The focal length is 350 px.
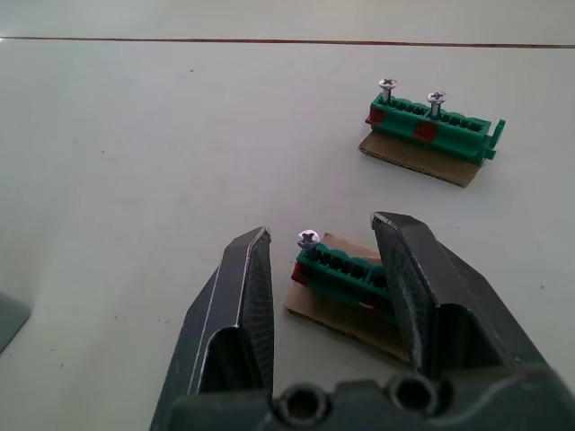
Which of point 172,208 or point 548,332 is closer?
point 548,332

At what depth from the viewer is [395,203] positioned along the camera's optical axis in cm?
13.4

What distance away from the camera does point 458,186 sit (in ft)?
0.441

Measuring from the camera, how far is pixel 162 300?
122 mm

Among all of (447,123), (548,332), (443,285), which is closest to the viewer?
(443,285)

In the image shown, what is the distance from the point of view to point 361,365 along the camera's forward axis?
10.1 cm

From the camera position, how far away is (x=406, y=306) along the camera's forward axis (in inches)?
2.92

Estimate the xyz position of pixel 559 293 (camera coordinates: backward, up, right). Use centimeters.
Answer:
(-10.3, -2.2, 7.9)

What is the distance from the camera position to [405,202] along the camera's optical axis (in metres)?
0.134

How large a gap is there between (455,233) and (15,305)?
0.156 m

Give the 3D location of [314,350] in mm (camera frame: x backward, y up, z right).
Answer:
(-106, -40, 7)

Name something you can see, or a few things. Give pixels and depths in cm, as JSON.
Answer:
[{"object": "small green terminal block", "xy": [345, 268], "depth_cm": 9.9}]

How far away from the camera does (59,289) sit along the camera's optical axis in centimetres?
13.0

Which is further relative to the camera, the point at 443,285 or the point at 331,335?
the point at 331,335

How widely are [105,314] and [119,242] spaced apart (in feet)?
0.096

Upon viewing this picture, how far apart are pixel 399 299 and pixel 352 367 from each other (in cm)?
3.4

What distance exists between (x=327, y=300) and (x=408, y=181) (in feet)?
0.202

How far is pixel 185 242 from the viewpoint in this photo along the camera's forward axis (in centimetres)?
13.4
